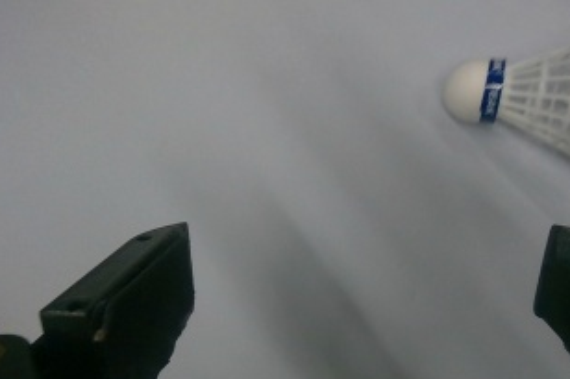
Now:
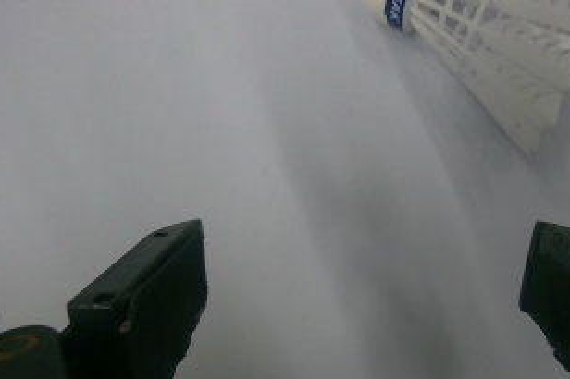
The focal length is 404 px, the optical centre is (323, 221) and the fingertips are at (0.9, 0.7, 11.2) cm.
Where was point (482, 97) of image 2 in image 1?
out of view
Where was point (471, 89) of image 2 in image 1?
[569, 154]
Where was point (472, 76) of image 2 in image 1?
out of view
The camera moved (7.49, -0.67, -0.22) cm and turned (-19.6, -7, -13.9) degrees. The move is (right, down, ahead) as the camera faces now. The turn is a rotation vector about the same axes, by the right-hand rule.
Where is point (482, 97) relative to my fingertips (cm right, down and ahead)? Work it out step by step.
Match in image 1: out of view, so can't triangulate
Depth ≈ 12.3 cm
Right of the camera = (x − centre x) × depth / focal length = (482 − 323) × 12.3 / 404 = 4.8 cm
Down from the camera = (y − centre y) × depth / focal length = (97 − 221) × 12.3 / 404 = -3.8 cm
From the fingertips = (right, down, depth) − fingertips = (4.8, -3.8, 12.3) − (0.9, 0.7, 11.2) = (3.9, -4.5, 1.1) cm
Would closing now pinch that exact spot? no
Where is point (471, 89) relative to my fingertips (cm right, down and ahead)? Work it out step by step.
Match in image 1: (569, 154)
Lens distortion: small
Without the rotation = (569, 154) rotated by (19.6, 7, 13.9) degrees = (703, 69)
Disparity in x = 703 − 471 = 232 px
Pixels from centre = 703 − 323 = 380 px
Depth = (focal length × move right − pixels from centre × move ahead) / disparity = (404 × 7.49 − 380 × (-0.22)) / 232 = (3025.96 − (-83.6)) / 232 = 3109.56 / 232 = 13.4 cm
Right of the camera = (x − centre x) × depth / focal length = (471 − 323) × 13.4 / 404 = 4.9 cm
Down from the camera = (y − centre y) × depth / focal length = (89 − 221) × 13.4 / 404 = -4.4 cm
From the fingertips = (right, down, depth) − fingertips = (4.9, -4.4, 13.4) − (0.9, 0.7, 11.2) = (4.0, -5.1, 2.2) cm
Would closing now pinch that exact spot? no
